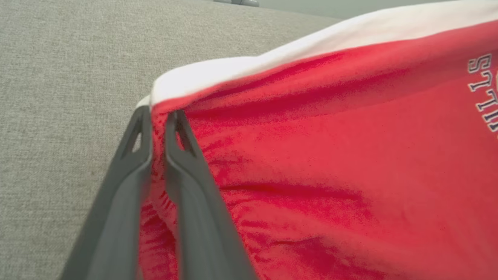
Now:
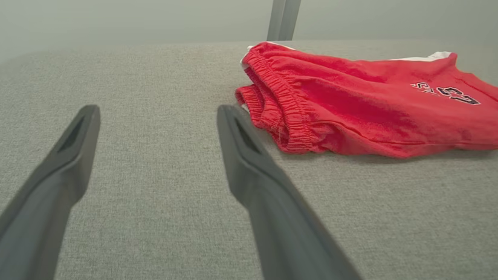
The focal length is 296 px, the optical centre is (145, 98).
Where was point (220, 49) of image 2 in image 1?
[151, 20]
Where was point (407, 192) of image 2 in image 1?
out of view
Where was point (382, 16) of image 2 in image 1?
out of view
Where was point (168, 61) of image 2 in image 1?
[41, 38]
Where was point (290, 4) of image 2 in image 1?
out of view
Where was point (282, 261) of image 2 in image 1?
on the gripper
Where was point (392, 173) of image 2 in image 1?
out of view
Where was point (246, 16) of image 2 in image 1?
out of view
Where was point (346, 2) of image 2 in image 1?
out of view
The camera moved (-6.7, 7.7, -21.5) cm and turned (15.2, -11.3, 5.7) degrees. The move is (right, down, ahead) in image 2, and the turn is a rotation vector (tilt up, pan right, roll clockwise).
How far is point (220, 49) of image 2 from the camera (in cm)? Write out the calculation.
Same point in image 1: (151, 20)
Lens distortion: small
Corrected for the turn = (151, 20) rotated by (-15.2, 11.3, -5.7) degrees = (206, 96)
Shift in y = 96 − 49 = 47 px
Pixels from centre = 96 − 98 = -2 px
Depth = (focal length × move down − pixels from centre × move ahead) ÷ shift = (296 × 7.7 − (-2) × (-21.5)) ÷ 47 = (2279.2 − 43) ÷ 47 = 2236.2 ÷ 47 = 47.6 cm
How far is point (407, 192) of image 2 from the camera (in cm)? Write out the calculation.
Same point in image 1: out of view, so can't triangulate
Estimated depth ≈ 23.1 cm
